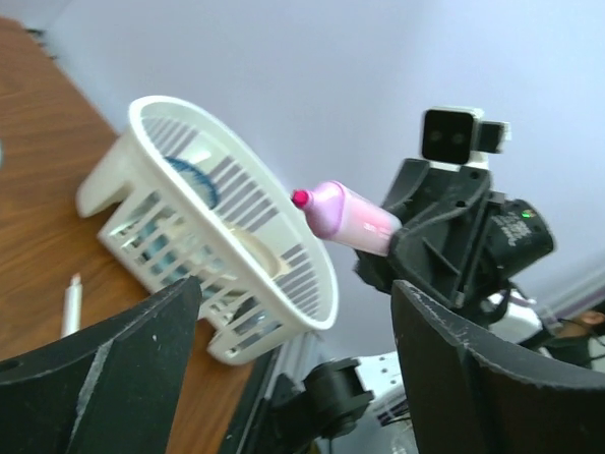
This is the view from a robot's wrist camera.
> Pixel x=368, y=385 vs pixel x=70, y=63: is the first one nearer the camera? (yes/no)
yes
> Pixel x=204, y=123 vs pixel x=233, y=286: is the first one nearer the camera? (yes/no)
no
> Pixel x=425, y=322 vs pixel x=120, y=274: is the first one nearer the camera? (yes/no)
yes
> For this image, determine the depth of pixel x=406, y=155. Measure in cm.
71.2
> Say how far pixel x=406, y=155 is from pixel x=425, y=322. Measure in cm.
64.7
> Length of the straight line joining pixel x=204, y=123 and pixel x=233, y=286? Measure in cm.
31.9
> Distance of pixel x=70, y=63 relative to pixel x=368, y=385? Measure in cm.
79.9
